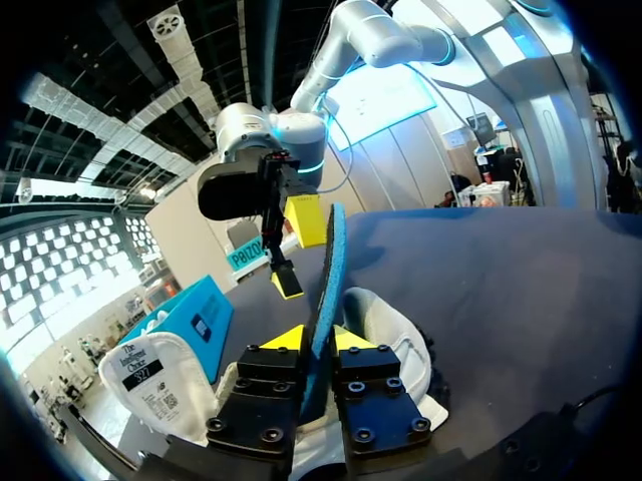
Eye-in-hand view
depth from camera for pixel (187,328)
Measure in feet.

1.0 ft

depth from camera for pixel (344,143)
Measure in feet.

5.9 ft

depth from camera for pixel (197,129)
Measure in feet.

16.4 ft

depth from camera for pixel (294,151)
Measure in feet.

1.2 ft

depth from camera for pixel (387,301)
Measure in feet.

1.0 ft

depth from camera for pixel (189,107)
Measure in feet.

13.3 ft

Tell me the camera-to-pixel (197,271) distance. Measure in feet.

7.3 ft

